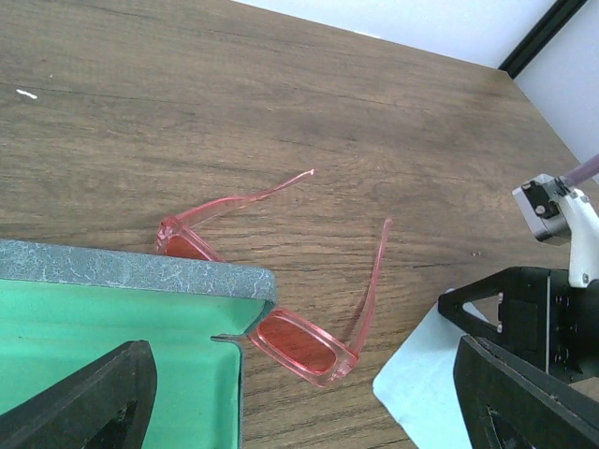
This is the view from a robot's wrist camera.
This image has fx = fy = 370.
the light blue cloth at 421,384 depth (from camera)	26.2cm
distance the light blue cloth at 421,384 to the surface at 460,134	35.8cm
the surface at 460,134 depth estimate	49.5cm
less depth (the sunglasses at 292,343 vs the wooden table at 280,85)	The sunglasses
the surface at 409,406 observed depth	24.9cm
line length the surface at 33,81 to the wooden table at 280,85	22.9cm
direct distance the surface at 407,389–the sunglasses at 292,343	8.9cm
